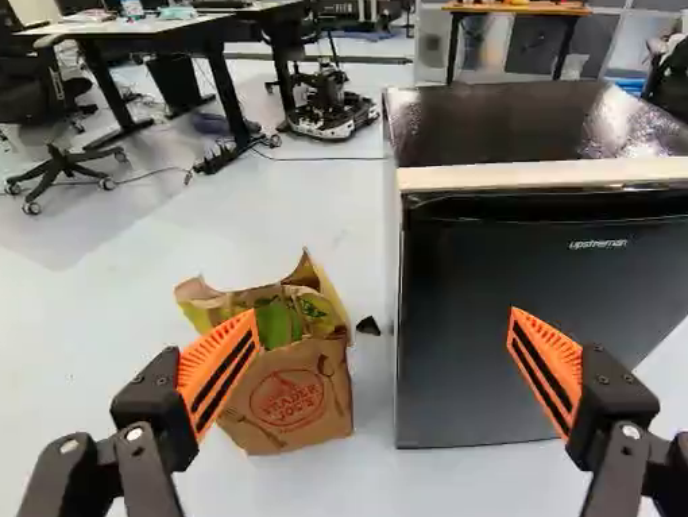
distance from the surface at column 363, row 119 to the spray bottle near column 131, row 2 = 1.39 m
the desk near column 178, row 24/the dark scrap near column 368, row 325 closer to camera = The dark scrap
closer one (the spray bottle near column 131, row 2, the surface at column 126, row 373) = The surface at column 126, row 373
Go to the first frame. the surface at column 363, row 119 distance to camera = 2.33 m
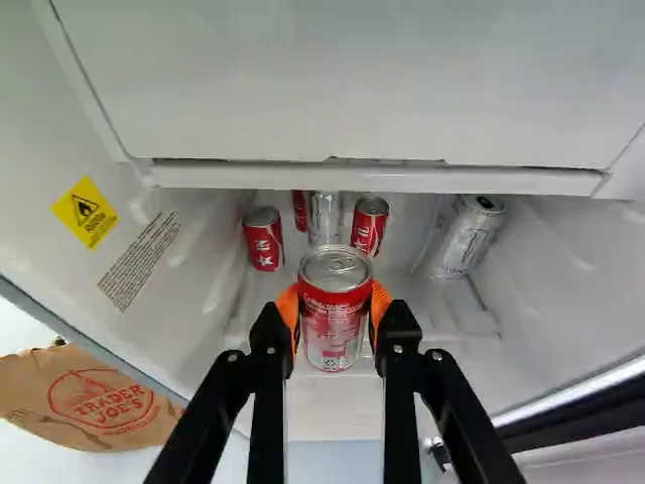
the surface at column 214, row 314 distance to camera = 0.30 m
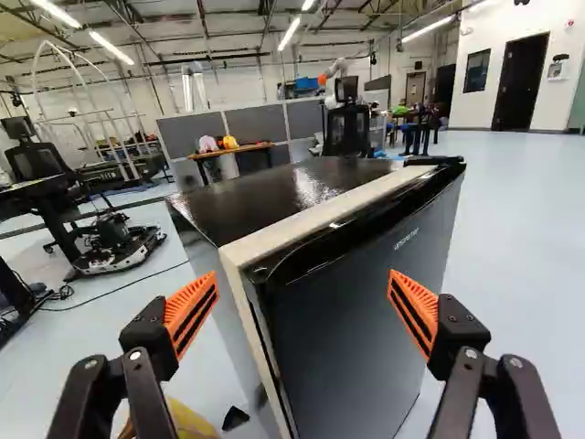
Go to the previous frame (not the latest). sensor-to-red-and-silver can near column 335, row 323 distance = 0.18 m
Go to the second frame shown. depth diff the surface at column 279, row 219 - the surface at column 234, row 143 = 0.23 m
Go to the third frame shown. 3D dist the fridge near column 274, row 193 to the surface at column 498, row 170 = 3.72 m
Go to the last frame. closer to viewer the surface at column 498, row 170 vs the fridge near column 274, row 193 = The fridge near column 274, row 193
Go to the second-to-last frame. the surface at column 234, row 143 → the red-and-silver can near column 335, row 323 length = 0.14 m
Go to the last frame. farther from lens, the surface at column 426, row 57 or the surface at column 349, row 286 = The surface at column 426, row 57
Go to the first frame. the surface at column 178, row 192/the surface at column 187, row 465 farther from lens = The surface at column 178, row 192
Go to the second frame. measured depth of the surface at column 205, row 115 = 0.13 m
